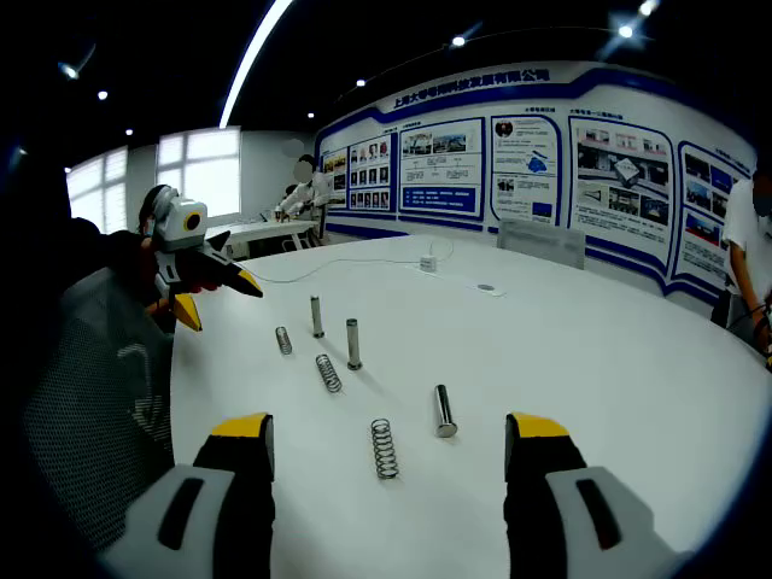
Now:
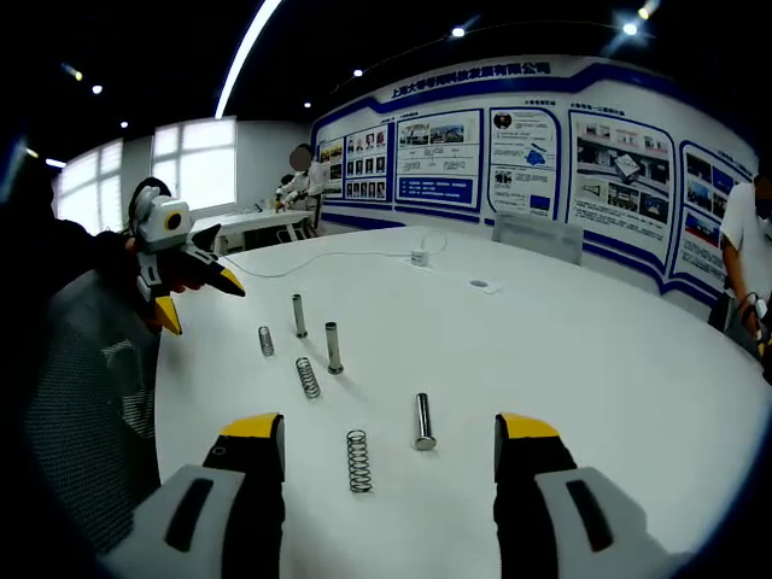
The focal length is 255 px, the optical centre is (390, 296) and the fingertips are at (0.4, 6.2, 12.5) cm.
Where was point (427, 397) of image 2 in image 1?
[445, 388]
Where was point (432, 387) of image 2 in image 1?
[448, 381]
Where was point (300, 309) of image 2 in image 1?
[318, 310]
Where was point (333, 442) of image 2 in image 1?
[356, 432]
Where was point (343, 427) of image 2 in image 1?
[366, 417]
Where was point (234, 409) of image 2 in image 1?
[253, 404]
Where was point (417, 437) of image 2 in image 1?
[439, 424]
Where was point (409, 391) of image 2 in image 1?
[426, 385]
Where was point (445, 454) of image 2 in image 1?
[465, 442]
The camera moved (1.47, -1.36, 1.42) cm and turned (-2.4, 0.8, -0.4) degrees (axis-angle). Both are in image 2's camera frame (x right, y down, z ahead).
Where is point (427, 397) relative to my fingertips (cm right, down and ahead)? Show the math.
In image 1: (445, 388)
Lens distortion: small
Without the rotation = (445, 388) rotated by (2.4, -0.8, 0.4) degrees = (440, 376)
Parallax in y = 376 − 397 = -21 px
Pixels from centre = 376 − 296 = 80 px
Depth = (focal length × move down − pixels from centre × move ahead) / parallax = (255 × (-1.36) − 80 × 1.42) / (-21) = (-346.8 − 113.6) / (-21) = -460.4 / (-21) = 21.9 cm
Right of the camera ≈ 3.4 cm
Down from the camera ≈ 9.3 cm
Offset = (right, down, depth) − fingertips = (3.4, 9.3, 21.9) − (0.4, 6.2, 12.5) = (3.0, 3.1, 9.4) cm
Between the fingers? no
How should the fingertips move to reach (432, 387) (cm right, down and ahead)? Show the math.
In image 1: (448, 381)
Lens distortion: small
Without the rotation = (448, 381) rotated by (2.4, -0.8, 0.4) degrees = (443, 369)
Parallax in y = 369 − 387 = -18 px
Pixels from centre = 369 − 296 = 73 px
Depth = (focal length × move down − pixels from centre × move ahead) / parallax = (255 × (-1.36) − 73 × 1.42) / (-18) = (-346.8 − 103.66) / (-18) = -450.46 / (-18) = 25.0 cm
Right of the camera ≈ 4.3 cm
Down from the camera ≈ 9.5 cm
Offset = (right, down, depth) − fingertips = (4.3, 9.5, 25.0) − (0.4, 6.2, 12.5) = (3.9, 3.3, 12.5) cm
Between the fingers? no
